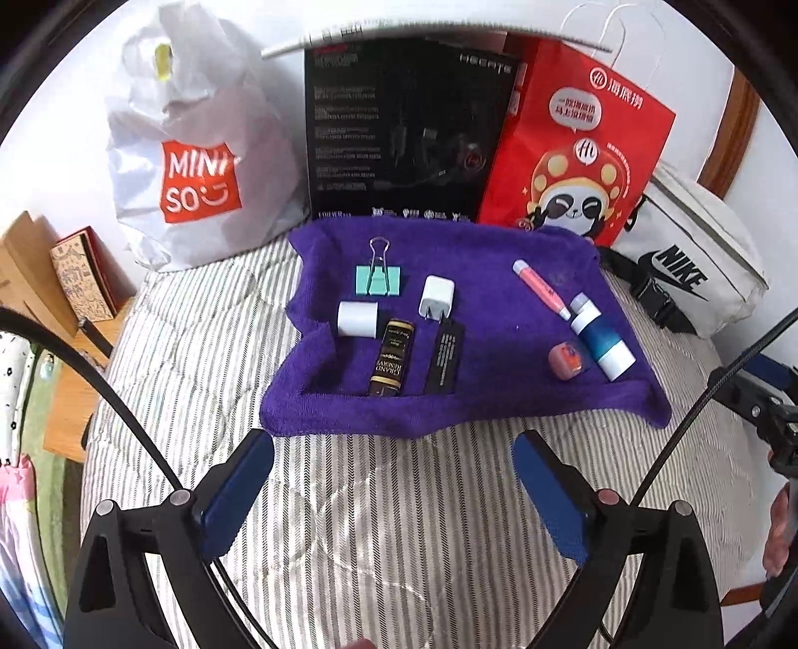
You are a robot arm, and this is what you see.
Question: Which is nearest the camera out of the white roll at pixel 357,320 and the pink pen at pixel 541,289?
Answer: The white roll, it seems.

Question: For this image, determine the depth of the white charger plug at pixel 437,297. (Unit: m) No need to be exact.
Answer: About 0.26 m from the camera.

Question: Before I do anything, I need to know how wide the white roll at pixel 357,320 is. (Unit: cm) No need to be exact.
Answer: 3 cm

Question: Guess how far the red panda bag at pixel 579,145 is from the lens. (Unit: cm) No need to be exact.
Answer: Close to 25 cm.

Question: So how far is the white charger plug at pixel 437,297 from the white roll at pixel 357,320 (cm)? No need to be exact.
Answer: Estimated: 7 cm.

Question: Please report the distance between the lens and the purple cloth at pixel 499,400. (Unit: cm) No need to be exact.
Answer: Depth: 21 cm.

